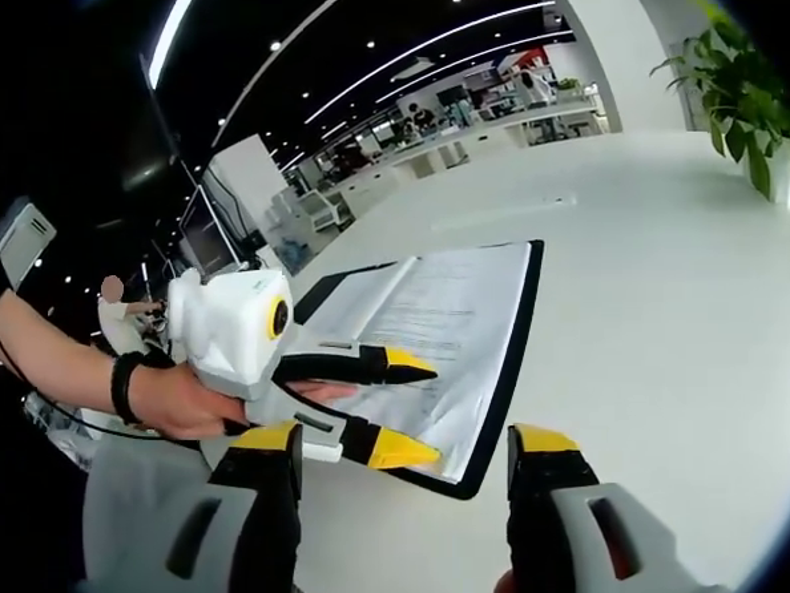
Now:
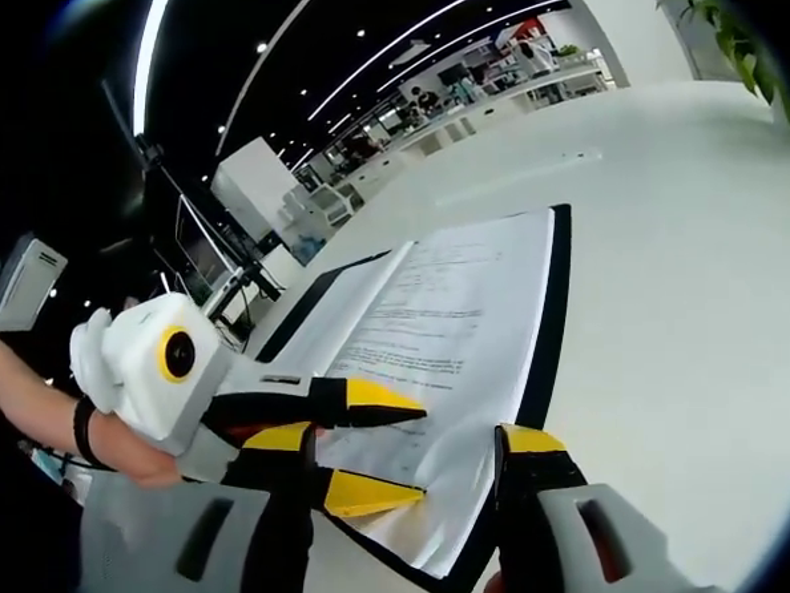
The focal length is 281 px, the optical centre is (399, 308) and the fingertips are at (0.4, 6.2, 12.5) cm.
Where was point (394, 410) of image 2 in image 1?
[417, 370]
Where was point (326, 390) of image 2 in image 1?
[371, 354]
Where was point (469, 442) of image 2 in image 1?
[468, 392]
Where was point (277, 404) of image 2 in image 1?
[332, 363]
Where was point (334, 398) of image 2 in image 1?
[377, 360]
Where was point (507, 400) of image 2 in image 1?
[490, 370]
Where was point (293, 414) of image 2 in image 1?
[342, 372]
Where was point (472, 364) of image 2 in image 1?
[468, 345]
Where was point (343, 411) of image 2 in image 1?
[382, 369]
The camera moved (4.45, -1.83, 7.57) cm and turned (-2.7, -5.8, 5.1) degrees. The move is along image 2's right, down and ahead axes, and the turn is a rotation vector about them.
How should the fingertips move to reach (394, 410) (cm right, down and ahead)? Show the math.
Same point in image 1: (417, 370)
Lens distortion: small
With the camera's turn undone = (417, 370) rotated by (2.7, 5.8, -5.1) degrees = (450, 354)
Disparity in x = 450 − 394 = 56 px
Pixels from centre = 450 − 399 = 51 px
Depth = (focal length × move right − pixels from centre × move ahead) ÷ disparity = (281 × 4.45 − 51 × 7.57) ÷ 56 = (1250.45 − 386.07) ÷ 56 = 864.38 ÷ 56 = 15.4 cm
Right of the camera ≈ -0.3 cm
Down from the camera ≈ 5.9 cm
From the fingertips = (right, down, depth) − fingertips = (-0.3, 5.9, 15.4) − (0.4, 6.2, 12.5) = (-0.7, -0.3, 2.9) cm
Is that point where the fingertips would close? no
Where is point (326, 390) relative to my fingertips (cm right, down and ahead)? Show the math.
Same point in image 1: (371, 354)
Lens distortion: small
With the camera's turn undone = (371, 354) rotated by (2.7, 5.8, -5.1) degrees = (403, 341)
Disparity in x = 403 − 326 = 77 px
Pixels from centre = 403 − 399 = 4 px
Depth = (focal length × move right − pixels from centre × move ahead) ÷ disparity = (281 × 4.45 − 4 × 7.57) ÷ 77 = (1250.45 − 30.28) ÷ 77 = 1220.17 ÷ 77 = 15.8 cm
Right of the camera ≈ -4.3 cm
Down from the camera ≈ 4.9 cm
From the fingertips = (right, down, depth) − fingertips = (-4.3, 4.9, 15.8) − (0.4, 6.2, 12.5) = (-4.7, -1.3, 3.3) cm
Is that point where the fingertips would close? no
